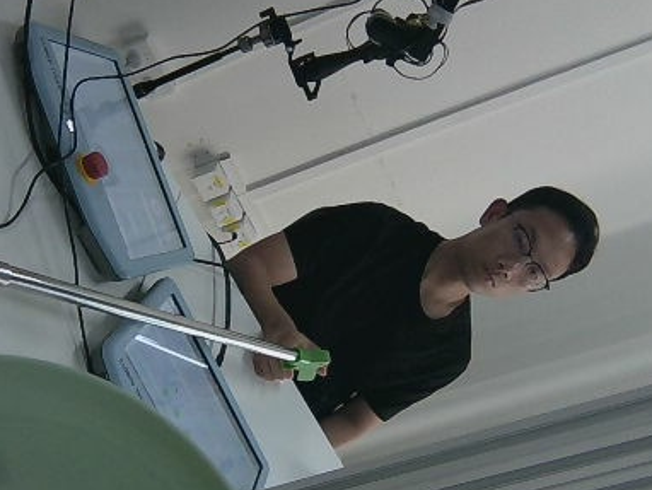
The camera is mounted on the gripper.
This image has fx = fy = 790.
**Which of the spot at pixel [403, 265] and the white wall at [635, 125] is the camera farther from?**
the white wall at [635, 125]

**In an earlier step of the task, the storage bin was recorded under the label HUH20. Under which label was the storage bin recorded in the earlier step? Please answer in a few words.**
HUH20

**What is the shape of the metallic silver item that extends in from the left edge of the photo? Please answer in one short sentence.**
It is a long, straight, slender rod.

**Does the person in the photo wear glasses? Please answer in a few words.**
Yes, the person wears glasses.

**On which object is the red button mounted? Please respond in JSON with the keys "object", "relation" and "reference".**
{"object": "red button", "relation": "on", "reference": "tablet-like device with a screen"}

